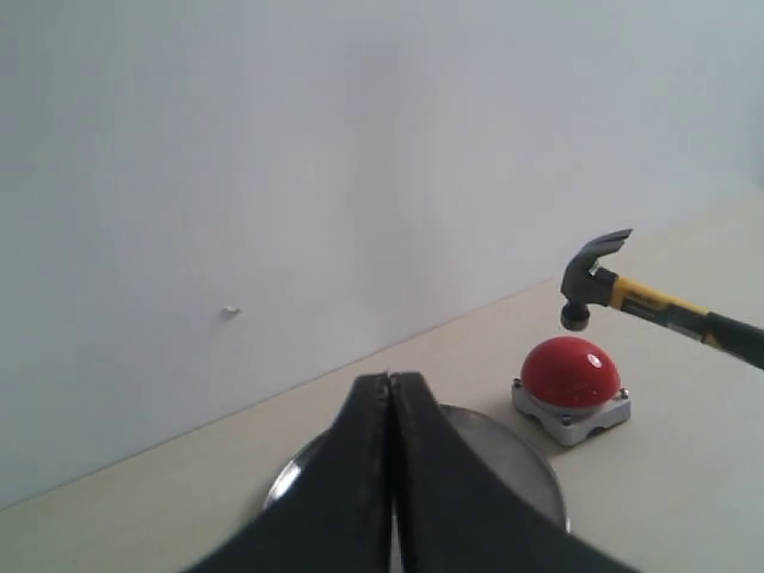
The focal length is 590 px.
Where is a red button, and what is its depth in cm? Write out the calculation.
Pixel: (572, 371)
Opposite edges: (521, 372), (617, 372)
Span in the image = 617 − 521 = 96 px
Physical span ≈ 8.8 cm
Distance from the camera = focal length × physical span ÷ span in the image = 590 × 8.8 ÷ 96 = 54.1 cm
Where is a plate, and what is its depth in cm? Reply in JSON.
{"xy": [525, 472], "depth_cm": 52.0}
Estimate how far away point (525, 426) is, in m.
0.578
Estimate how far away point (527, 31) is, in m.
0.670
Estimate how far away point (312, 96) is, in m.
0.586
